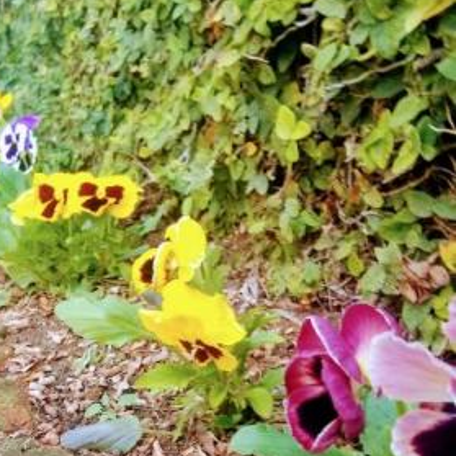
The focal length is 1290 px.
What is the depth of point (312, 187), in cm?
90.7
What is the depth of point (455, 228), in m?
0.781
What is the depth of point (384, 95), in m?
0.797
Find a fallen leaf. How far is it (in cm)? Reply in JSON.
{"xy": [105, 435], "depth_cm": 73.5}
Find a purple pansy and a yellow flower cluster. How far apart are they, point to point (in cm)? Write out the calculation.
Purple pansy: at (330, 376), depth ≈ 52.6 cm
Yellow flower cluster: at (185, 301), depth ≈ 64.5 cm
Gap in the image plane ≈ 6.4 cm
Depth gap = 64.5 − 52.6 = 11.9 cm
Total distance = √(gap in the image plane² + depth gap²) = √(6.4² + 11.9²) = 13.5 cm
